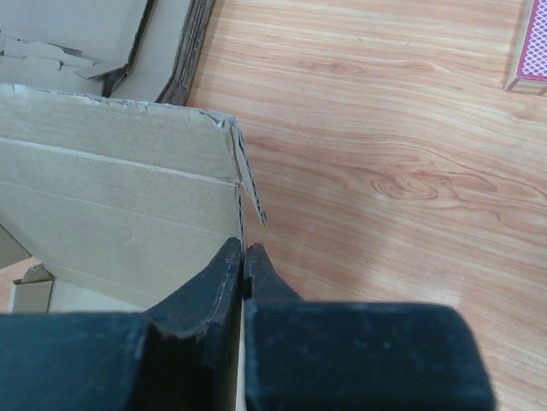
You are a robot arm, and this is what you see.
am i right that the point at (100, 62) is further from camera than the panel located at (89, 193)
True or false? True.
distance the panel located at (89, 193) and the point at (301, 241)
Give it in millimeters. It's about 164 millimeters.
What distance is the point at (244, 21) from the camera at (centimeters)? 32.3 centimeters, roughly.
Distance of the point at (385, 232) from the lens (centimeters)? About 27.3 centimeters.
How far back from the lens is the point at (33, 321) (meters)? I'd estimate 0.033 meters.
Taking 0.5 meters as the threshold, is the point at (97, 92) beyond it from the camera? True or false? False.
